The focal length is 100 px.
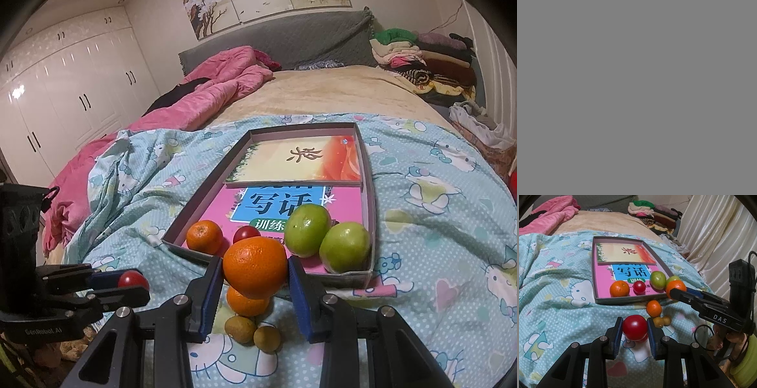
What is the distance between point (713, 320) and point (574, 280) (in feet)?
0.899

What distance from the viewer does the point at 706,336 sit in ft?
0.699

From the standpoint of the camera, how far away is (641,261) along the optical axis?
31.1 cm

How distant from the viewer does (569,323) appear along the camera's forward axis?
127mm

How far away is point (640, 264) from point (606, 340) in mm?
276

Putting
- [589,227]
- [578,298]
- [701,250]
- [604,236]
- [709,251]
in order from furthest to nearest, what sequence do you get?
[701,250] > [709,251] > [589,227] > [604,236] > [578,298]

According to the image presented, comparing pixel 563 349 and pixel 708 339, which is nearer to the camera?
pixel 563 349

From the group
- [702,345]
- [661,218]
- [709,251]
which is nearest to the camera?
[702,345]

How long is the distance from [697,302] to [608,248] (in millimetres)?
313

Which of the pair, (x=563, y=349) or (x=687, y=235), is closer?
(x=563, y=349)

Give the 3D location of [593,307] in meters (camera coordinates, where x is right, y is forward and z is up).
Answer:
(-0.074, 0.148, -0.026)

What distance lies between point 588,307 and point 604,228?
21.57 inches

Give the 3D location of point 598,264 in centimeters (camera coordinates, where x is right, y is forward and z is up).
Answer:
(-10.9, 24.9, 7.7)

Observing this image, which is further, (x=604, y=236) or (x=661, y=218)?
(x=661, y=218)

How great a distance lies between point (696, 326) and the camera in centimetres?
22.5

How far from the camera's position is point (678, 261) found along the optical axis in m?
0.452

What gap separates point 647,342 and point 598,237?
0.389 metres

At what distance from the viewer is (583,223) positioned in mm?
483

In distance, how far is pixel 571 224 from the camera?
0.434 metres

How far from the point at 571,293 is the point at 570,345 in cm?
14.7

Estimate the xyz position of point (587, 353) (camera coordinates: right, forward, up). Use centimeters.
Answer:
(-4.2, 6.0, -5.1)

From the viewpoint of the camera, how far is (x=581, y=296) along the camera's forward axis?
177mm

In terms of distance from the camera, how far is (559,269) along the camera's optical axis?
0.171m
